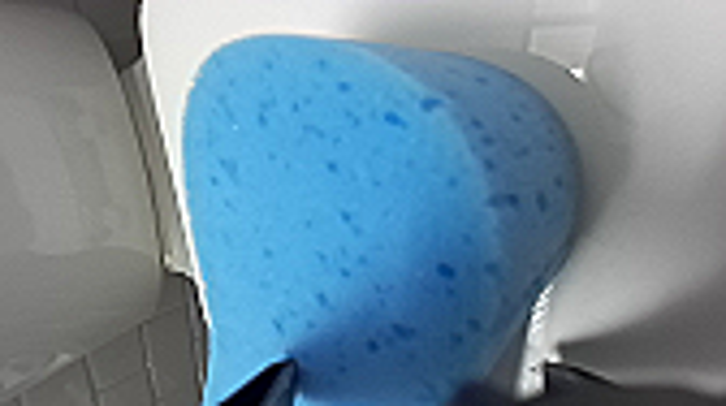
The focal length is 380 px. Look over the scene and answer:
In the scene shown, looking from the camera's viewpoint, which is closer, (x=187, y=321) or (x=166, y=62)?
(x=166, y=62)

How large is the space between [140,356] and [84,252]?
36.9cm

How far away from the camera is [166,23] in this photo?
269 mm

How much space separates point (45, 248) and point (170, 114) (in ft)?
0.434

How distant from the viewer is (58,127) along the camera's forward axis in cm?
26.3

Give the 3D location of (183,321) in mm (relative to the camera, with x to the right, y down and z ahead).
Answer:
(-280, 191, 623)

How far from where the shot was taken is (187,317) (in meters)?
0.627

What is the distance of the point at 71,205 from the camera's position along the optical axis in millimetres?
276

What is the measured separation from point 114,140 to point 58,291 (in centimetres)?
12.4

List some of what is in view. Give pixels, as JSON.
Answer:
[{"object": "sponge", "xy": [369, 205]}, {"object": "white lid", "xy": [650, 161]}]

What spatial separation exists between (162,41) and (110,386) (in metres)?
0.525

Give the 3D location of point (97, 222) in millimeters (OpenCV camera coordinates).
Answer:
(-197, 12, 289)

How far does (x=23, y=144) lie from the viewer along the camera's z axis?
0.835ft

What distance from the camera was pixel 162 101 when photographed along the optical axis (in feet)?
0.939

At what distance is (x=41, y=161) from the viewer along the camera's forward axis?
0.857 feet

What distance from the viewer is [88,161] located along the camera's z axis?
0.277 meters
